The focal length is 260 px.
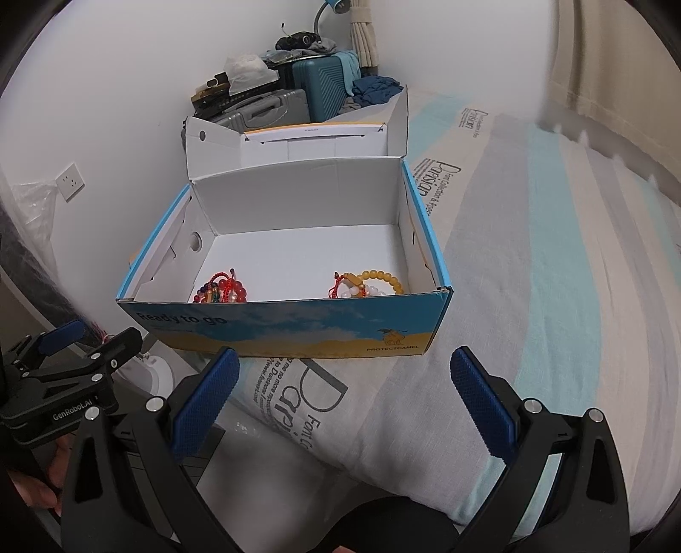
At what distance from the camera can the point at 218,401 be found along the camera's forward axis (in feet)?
0.28

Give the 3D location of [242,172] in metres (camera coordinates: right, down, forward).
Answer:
(-0.158, -0.158, 0.350)

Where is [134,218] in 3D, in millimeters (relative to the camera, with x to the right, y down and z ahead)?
(-766, -212, 691)

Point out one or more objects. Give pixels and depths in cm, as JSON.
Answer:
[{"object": "striped bedspread", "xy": [532, 277], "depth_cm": 33.6}]

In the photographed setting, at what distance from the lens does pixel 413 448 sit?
221 mm

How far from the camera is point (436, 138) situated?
0.71 meters

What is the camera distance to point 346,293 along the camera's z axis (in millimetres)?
326

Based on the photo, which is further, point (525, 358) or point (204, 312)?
point (525, 358)

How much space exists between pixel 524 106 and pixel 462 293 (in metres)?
1.14

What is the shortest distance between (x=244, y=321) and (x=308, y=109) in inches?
38.69

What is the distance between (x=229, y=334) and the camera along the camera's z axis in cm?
24.3

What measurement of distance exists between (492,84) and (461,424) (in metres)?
1.31

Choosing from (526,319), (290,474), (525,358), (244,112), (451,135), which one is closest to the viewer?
(525,358)

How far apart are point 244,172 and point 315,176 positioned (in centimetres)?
11.0

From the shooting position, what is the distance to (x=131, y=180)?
24.63 inches

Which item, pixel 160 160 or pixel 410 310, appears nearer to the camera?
pixel 410 310

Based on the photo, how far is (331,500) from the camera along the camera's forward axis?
0.56 meters

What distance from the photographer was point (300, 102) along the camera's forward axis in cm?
83.5
